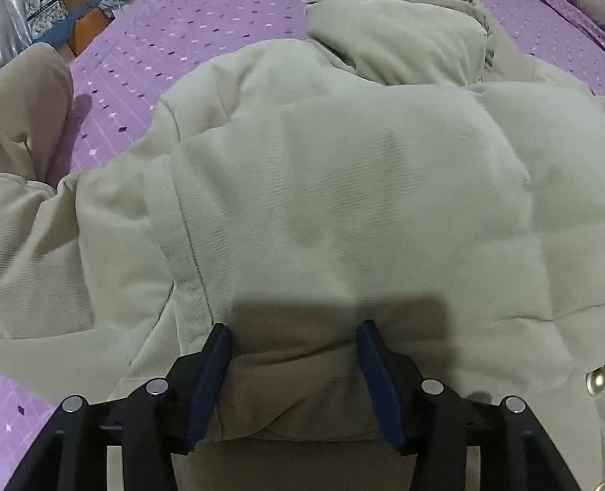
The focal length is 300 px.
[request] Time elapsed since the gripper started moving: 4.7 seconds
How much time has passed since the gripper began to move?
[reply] 4.7 seconds have passed since the gripper started moving.
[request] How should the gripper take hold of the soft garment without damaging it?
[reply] Pinch a fold gently
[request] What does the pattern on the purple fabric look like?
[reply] It has pale lines and small scattered diamond-like marks.
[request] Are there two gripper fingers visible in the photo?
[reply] Yes, two
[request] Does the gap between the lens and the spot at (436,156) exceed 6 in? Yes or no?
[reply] no
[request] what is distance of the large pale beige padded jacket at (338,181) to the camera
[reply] 4.2 in, roughly.
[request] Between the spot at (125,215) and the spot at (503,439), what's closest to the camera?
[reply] The nearer one is the spot at (503,439).
